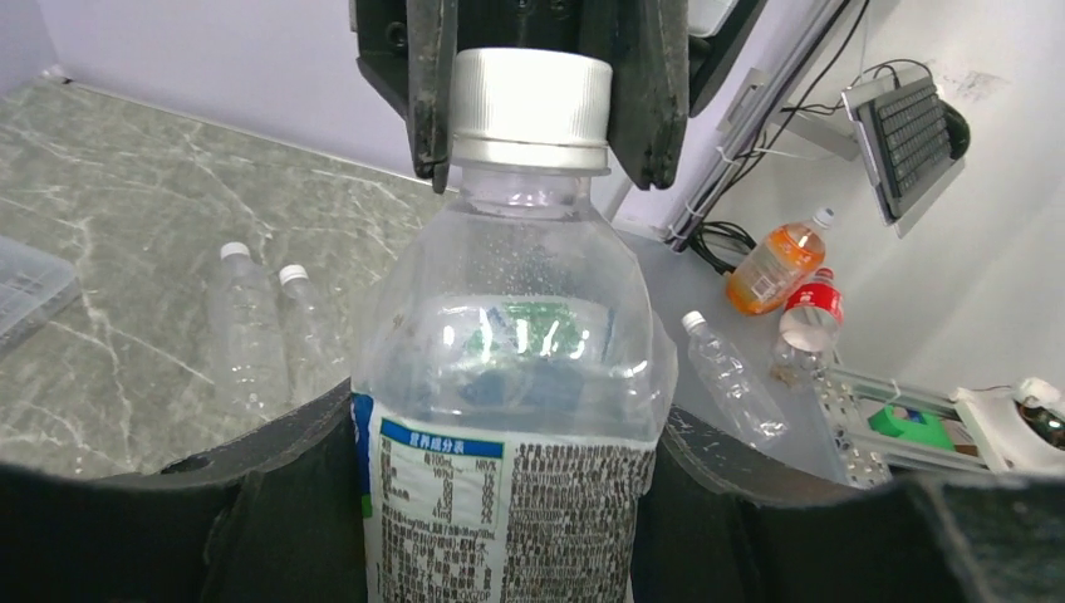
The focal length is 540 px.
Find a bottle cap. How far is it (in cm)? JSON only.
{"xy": [530, 94], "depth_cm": 8.7}
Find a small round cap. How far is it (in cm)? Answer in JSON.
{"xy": [294, 270], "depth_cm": 64.6}
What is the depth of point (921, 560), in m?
0.035
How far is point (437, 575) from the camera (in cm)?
9.0
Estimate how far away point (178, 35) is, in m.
0.767
